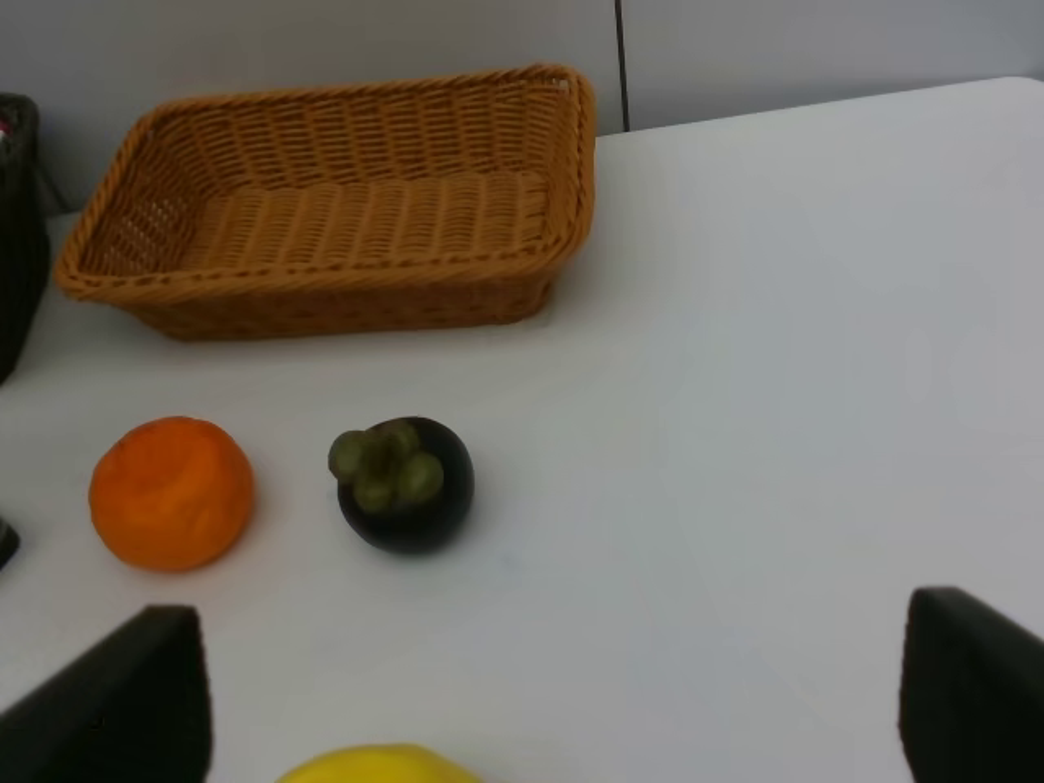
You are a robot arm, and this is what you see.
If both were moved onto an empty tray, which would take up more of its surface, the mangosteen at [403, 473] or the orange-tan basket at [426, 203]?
the orange-tan basket
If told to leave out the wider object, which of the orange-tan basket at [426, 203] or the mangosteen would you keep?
the mangosteen
